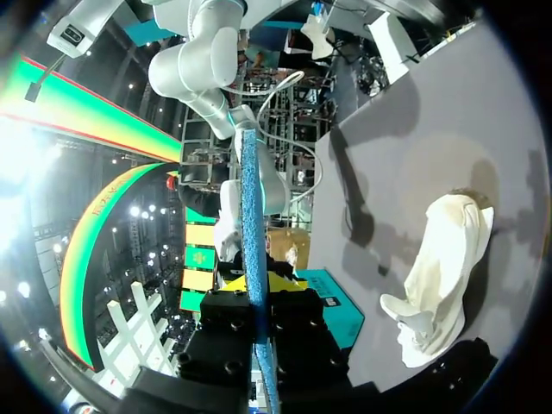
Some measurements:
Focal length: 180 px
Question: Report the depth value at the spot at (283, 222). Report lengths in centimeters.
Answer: 402.7

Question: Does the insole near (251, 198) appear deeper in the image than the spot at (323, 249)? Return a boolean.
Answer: false

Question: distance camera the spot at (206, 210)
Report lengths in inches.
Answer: 98.2

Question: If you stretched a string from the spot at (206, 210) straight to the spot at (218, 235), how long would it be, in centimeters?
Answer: 219.8

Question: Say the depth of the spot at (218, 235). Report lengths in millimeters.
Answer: 434

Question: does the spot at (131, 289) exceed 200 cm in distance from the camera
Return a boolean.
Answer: true

